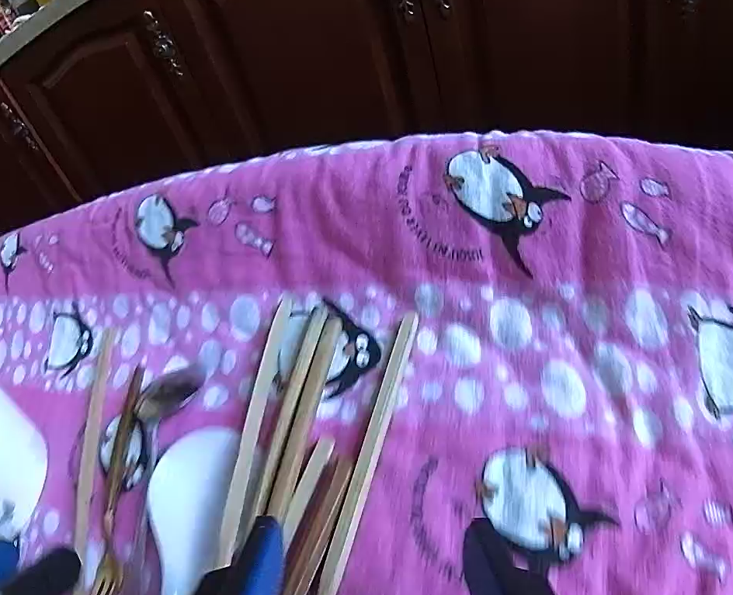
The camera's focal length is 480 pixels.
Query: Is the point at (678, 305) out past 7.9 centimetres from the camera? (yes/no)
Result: Yes.
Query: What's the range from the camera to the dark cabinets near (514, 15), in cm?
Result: About 62.8 centimetres.
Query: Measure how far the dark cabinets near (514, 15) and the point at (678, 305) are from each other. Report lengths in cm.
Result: About 64.3 centimetres.
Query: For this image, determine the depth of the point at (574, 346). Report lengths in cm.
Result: About 18.8 centimetres.
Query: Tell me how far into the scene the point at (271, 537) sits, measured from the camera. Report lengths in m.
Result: About 0.102 metres.
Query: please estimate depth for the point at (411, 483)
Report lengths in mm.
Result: About 168 millimetres.
